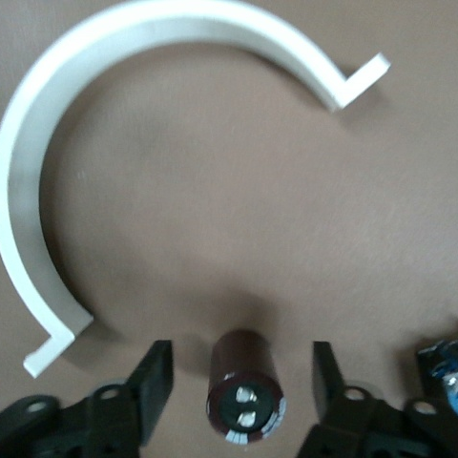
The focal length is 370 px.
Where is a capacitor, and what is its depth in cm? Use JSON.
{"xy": [245, 403], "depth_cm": 13.6}
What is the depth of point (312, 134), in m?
0.17
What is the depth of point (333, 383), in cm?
12.4
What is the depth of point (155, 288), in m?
0.17
